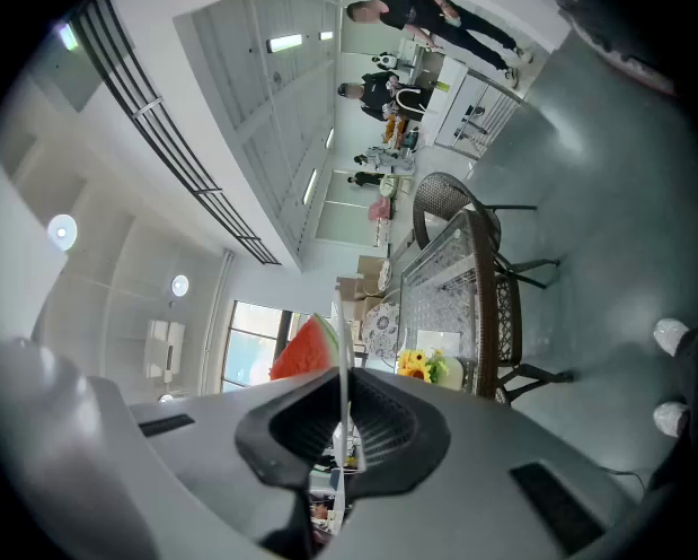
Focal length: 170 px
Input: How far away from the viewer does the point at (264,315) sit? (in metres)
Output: 4.42
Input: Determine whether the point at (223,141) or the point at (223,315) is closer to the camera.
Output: point at (223,141)
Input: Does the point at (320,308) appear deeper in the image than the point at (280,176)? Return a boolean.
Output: true
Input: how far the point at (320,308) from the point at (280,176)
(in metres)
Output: 3.22
